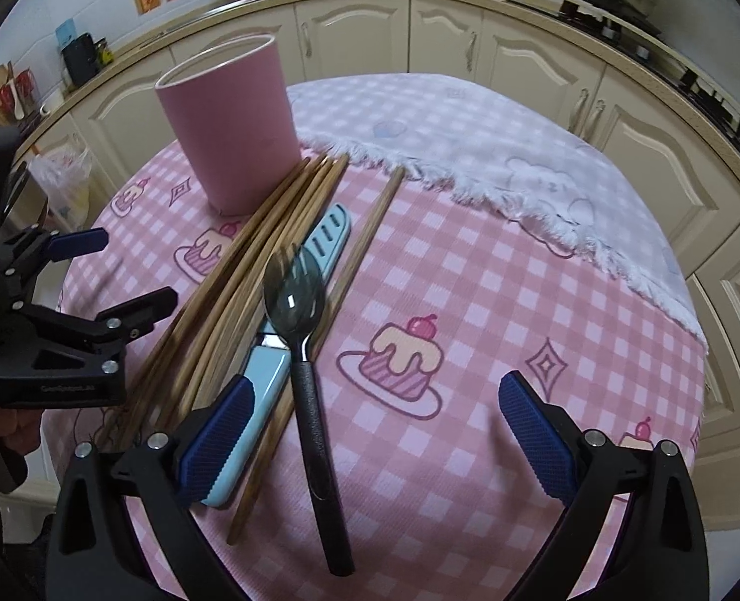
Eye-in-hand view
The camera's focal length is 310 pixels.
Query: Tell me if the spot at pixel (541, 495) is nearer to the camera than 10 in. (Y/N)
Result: Y
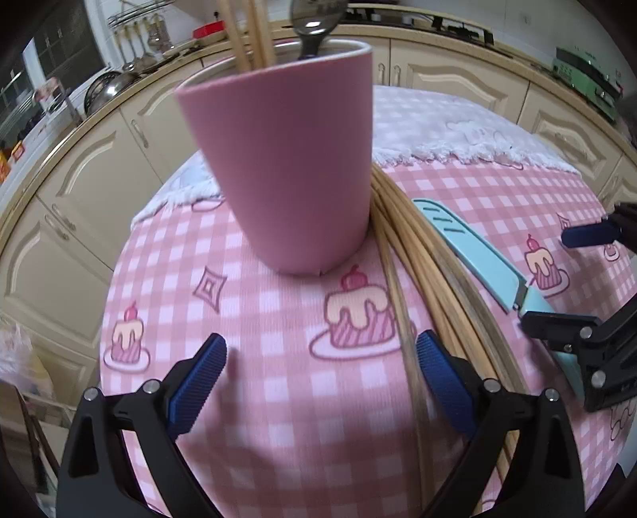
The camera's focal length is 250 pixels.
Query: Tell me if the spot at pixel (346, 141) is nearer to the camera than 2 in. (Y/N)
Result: N
